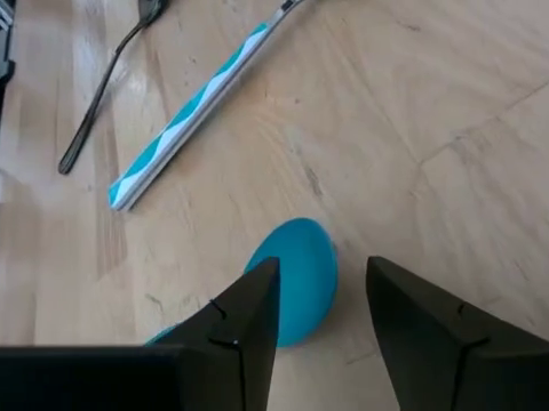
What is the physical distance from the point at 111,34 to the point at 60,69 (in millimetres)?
84

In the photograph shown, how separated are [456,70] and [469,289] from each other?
0.063 metres

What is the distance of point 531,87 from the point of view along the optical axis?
92 mm

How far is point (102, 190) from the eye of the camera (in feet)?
0.716

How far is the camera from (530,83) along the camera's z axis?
9.2cm

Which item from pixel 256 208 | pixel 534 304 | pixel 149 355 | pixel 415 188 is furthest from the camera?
pixel 256 208

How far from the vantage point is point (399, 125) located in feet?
0.367

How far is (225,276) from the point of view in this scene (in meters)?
0.140

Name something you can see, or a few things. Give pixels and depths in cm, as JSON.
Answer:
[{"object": "teal spoon", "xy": [294, 283], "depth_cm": 11.3}]

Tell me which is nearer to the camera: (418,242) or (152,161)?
(418,242)

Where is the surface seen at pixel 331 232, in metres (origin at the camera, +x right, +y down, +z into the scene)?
(0.018, 0.009, 0.117)

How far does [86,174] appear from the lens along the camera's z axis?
0.238m

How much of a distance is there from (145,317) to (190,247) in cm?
3.9

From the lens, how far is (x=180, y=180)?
0.570 ft

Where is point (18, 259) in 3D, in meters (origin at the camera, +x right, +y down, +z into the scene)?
(-0.184, 0.039, 0.269)

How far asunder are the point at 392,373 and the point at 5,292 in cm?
28.9

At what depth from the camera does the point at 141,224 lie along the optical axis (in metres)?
0.184

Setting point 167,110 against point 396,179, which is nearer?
point 396,179
